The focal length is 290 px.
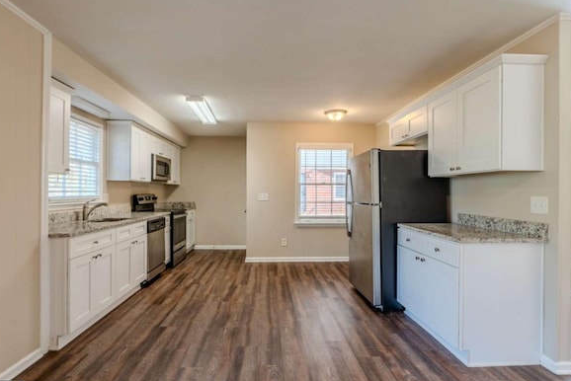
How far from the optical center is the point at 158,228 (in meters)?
4.14

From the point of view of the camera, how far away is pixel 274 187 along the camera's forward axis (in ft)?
16.8

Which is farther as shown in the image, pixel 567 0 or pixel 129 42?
pixel 129 42

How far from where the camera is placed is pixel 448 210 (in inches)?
123

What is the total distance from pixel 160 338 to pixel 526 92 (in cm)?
347

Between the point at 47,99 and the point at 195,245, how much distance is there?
448 centimetres

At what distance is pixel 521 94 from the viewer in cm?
216

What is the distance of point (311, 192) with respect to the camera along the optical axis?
5.20 meters

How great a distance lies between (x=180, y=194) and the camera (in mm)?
6235

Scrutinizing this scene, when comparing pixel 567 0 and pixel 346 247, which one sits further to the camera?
pixel 346 247

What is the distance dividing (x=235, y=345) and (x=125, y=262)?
5.64ft

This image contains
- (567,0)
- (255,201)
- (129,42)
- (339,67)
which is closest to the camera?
(567,0)

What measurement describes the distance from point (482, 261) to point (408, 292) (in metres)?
0.92

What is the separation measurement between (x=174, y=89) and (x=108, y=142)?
141 cm

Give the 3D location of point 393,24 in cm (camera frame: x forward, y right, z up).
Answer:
(215, 80, 123)

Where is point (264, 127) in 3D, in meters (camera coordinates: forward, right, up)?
(5.13, -0.39, 1.12)

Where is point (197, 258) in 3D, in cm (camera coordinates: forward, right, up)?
(544, -170, -129)

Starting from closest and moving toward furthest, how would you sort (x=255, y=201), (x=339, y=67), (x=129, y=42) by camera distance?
(x=129, y=42) < (x=339, y=67) < (x=255, y=201)

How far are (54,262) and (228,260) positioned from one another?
10.7 feet

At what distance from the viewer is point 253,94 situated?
11.9 feet

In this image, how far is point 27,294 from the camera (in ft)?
6.60

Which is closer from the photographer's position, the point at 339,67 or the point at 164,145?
the point at 339,67

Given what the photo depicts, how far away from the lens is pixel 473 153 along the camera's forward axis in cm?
239
